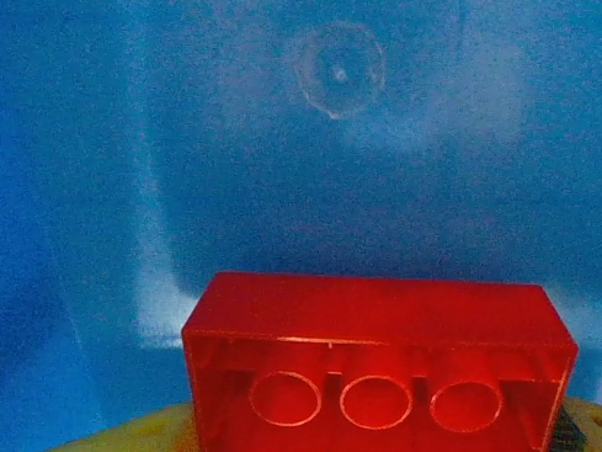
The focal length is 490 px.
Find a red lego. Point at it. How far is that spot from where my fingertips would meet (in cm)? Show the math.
Where the fingertips would meet: at (377, 429), depth ≈ 9.3 cm
Red lego: at (319, 373), depth ≈ 8.4 cm
Forward = object depth - fingertip depth = 8.4 - 9.3 = -0.9 cm
Right of the fingertips ≈ -1.0 cm
Down from the fingertips ≈ -1.3 cm
Straight-line distance = sqrt(forward^2 + right^2 + down^2) = sqrt((-0.9)^2 + (-1.0)^2 + (-1.3)^2) = 1.9 cm
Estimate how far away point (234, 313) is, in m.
0.083
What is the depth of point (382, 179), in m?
0.098
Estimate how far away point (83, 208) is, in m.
0.101
